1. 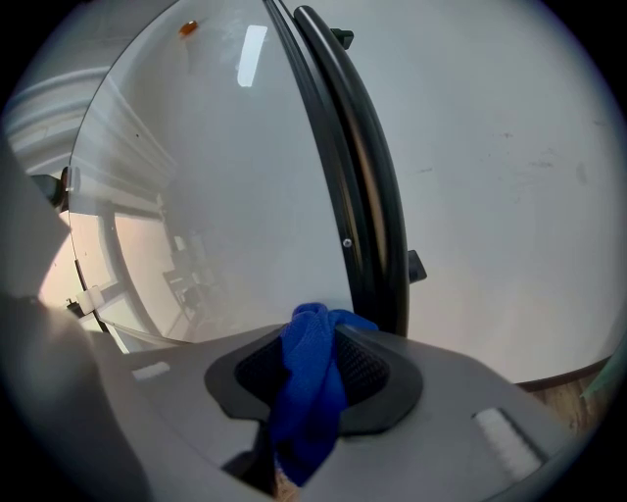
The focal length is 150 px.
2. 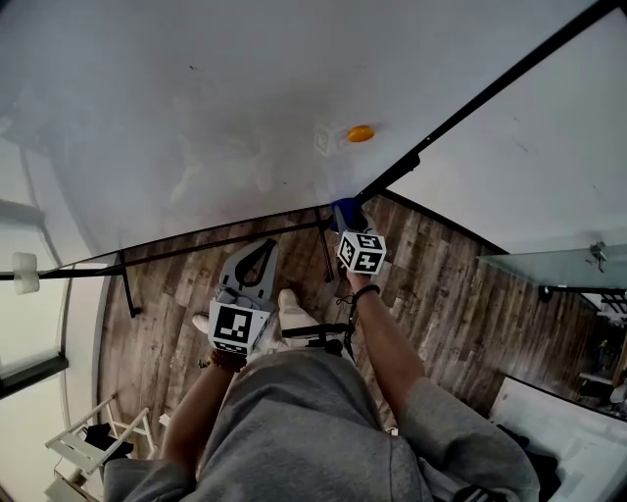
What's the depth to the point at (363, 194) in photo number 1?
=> ~0.083 metres
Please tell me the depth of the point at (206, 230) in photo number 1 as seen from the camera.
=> ~0.101 metres
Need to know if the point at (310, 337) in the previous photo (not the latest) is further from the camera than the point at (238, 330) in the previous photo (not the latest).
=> nope
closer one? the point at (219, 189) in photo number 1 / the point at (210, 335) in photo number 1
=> the point at (219, 189) in photo number 1
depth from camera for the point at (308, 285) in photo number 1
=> ~0.106 metres
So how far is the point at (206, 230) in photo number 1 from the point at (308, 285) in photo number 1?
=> ~0.092 metres
